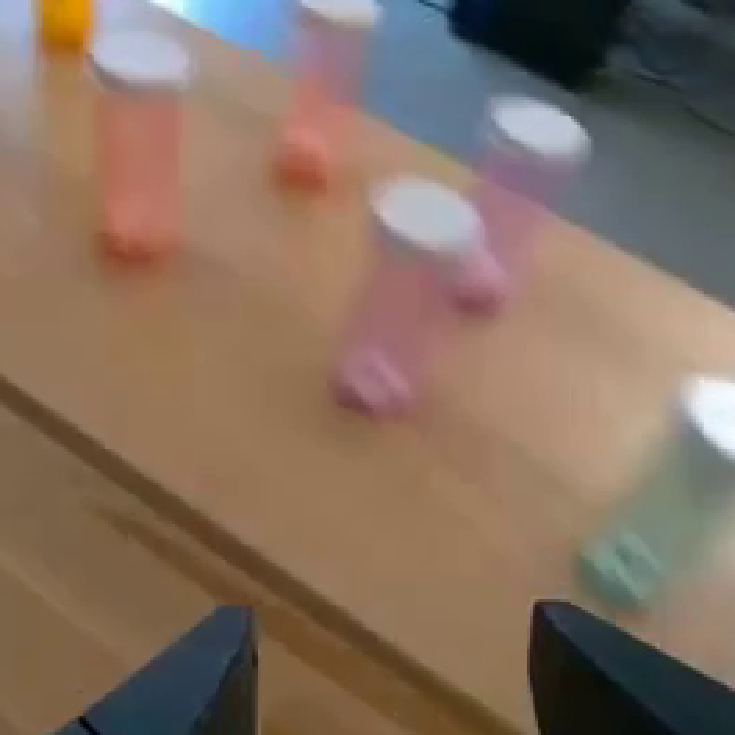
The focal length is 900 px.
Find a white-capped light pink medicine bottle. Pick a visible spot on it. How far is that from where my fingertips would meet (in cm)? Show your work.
Where the fingertips would meet: pixel (410, 636), depth ≈ 10.9 cm
White-capped light pink medicine bottle: pixel (425, 220), depth ≈ 21.5 cm
Ahead = object depth - fingertip depth = 21.5 - 10.9 = 10.6 cm
Right of the fingertips ≈ 1.4 cm
Down from the fingertips ≈ -8.2 cm
Total distance = √(ahead² + right² + down²) = √(10.6² + 1.4² + (-8.2)²) = 13.5 cm
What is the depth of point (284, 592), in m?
0.224
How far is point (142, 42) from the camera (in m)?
0.240
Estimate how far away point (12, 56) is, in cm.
33.4
